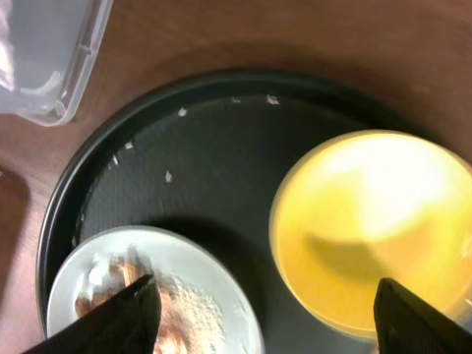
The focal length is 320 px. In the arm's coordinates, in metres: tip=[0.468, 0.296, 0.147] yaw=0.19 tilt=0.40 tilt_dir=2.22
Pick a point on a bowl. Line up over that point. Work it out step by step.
Bowl: pixel (387, 236)
Spot straight below the gripper: (295, 216)
Offset right in the image: about 0.063 m
Offset up in the image: about -0.015 m
Image right, in the arm's axes = (cos(yaw), sin(yaw)) = (cos(0.19), sin(0.19)) = (0.982, 0.189)
Image up, in the arm's axes = (-sin(yaw), cos(yaw)) = (-0.189, 0.982)
Move = offset right * image right + offset up * image up = 0.063 * (0.982, 0.189) + (-0.015) * (-0.189, 0.982) = (0.065, -0.003) m
Target = tip + move = (0.468, 0.296) + (0.065, -0.003) = (0.533, 0.293) m
Distance to move = sqrt(0.065^2 + (-0.003)^2) = 0.065 m
Lined up already (within 0.02 m)? 0.065 >= 0.02, so no
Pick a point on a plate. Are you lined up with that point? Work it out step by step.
Plate: pixel (216, 296)
Spot straight below the gripper: (295, 216)
Offset right in the image: about -0.063 m
Offset up in the image: about -0.071 m
Image right, in the arm's axes = (cos(yaw), sin(yaw)) = (cos(0.19), sin(0.19)) = (0.982, 0.189)
Image up, in the arm's axes = (-sin(yaw), cos(yaw)) = (-0.189, 0.982)
Move = offset right * image right + offset up * image up = -0.063 * (0.982, 0.189) + (-0.071) * (-0.189, 0.982) = (-0.048, -0.082) m
Target = tip + move = (0.468, 0.296) + (-0.048, -0.082) = (0.420, 0.214) m
Distance to move = sqrt((-0.048)^2 + (-0.082)^2) = 0.095 m
Lined up (within 0.02 m)? 0.095 >= 0.02, so no
